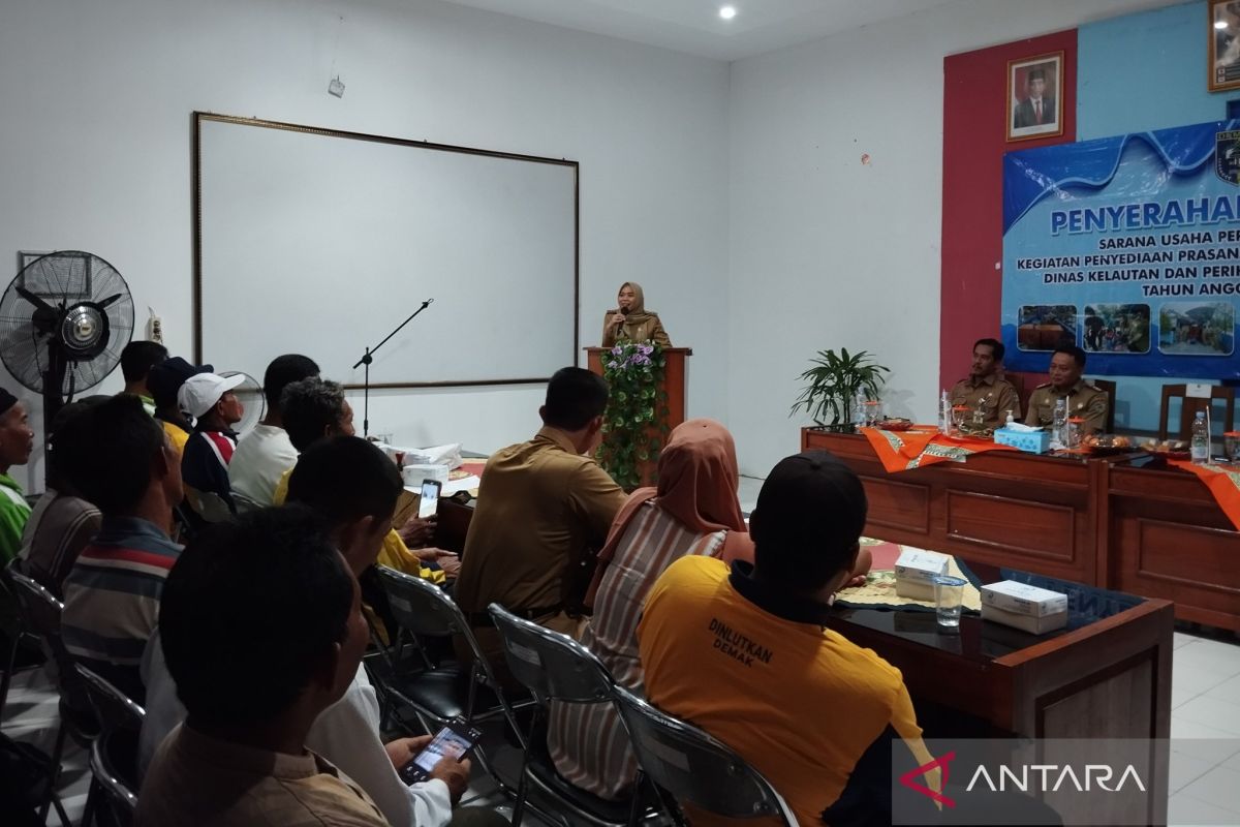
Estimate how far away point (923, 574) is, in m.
2.109
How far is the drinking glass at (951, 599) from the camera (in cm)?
199.9
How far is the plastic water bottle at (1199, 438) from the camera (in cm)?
419.5
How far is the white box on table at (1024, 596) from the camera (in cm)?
191.7
